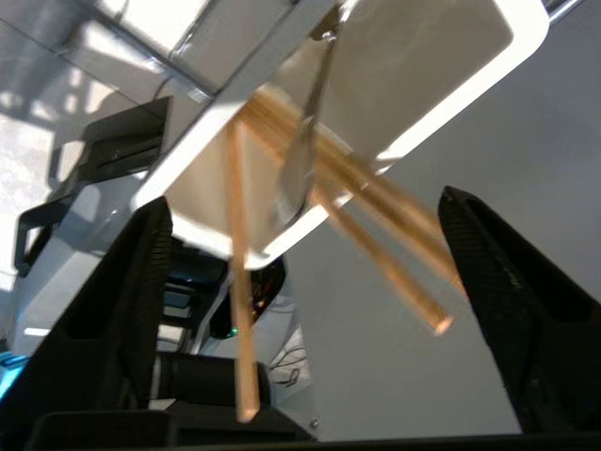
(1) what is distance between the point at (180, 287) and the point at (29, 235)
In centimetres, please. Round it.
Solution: 27 centimetres
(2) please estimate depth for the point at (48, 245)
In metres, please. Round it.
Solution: 0.63 metres
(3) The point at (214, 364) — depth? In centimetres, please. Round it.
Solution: 54 centimetres
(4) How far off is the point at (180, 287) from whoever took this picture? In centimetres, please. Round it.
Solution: 78 centimetres
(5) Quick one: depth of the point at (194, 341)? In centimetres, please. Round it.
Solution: 82 centimetres
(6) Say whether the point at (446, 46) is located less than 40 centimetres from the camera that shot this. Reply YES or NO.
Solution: YES
